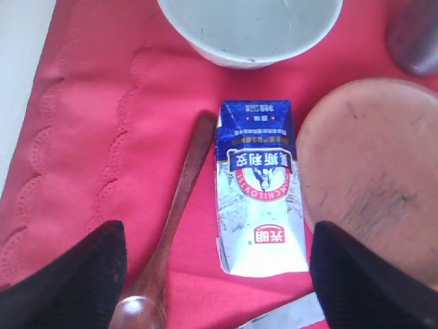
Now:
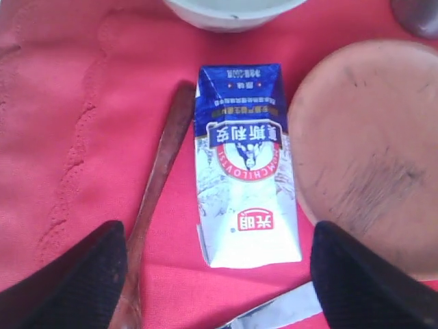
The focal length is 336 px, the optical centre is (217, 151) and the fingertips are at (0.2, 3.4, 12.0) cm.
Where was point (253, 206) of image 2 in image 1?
[267, 223]
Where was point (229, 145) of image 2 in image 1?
[247, 169]
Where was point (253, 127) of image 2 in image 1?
[268, 154]
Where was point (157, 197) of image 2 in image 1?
[181, 212]
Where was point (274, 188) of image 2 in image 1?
[285, 208]
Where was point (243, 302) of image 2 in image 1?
[255, 308]
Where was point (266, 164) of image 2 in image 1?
[279, 187]
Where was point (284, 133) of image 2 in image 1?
[293, 159]
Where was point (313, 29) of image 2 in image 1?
[318, 68]
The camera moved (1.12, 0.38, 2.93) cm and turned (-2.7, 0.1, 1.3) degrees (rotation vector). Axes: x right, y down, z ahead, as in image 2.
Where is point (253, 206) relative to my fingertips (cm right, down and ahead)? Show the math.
Same point in image 1: (267, 223)
Lens distortion: small
Corrected for the turn = (267, 223) rotated by (2.7, -0.1, -1.3) degrees = (267, 205)
Shift in x = 267 - 253 = 14 px
Pixels from centre = 267 - 217 = 50 px
Depth = (focal length * move right - pixels from centre * move ahead) / shift = (336 * 1.12 - 50 * 2.93) / 14 = (376.32 - 146.5) / 14 = 229.82 / 14 = 16.4 cm
Right of the camera = (x - centre x) * depth / focal length = (253 - 217) * 16.4 / 336 = 1.8 cm
Down from the camera = (y - centre y) * depth / focal length = (206 - 151) * 16.4 / 336 = 2.7 cm
Offset = (right, down, depth) - fingertips = (1.8, 2.7, 16.4) - (0.2, 3.4, 12.0) = (1.6, -0.7, 4.4) cm
Between the fingers? no
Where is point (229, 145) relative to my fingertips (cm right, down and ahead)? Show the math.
Same point in image 1: (247, 169)
Lens distortion: small
Corrected for the turn = (247, 169) rotated by (2.7, -0.1, -1.3) degrees = (247, 152)
Shift in x = 247 - 229 = 18 px
Pixels from centre = 247 - 217 = 30 px
Depth = (focal length * move right - pixels from centre * move ahead) / shift = (336 * 1.12 - 30 * 2.93) / 18 = (376.32 - 87.9) / 18 = 288.42 / 18 = 16.0 cm
Right of the camera = (x - centre x) * depth / focal length = (229 - 217) * 16.0 / 336 = 0.6 cm
Down from the camera = (y - centre y) * depth / focal length = (145 - 151) * 16.0 / 336 = -0.3 cm
Offset = (right, down, depth) - fingertips = (0.6, -0.3, 16.0) - (0.2, 3.4, 12.0) = (0.4, -3.7, 4.0) cm
Between the fingers? no
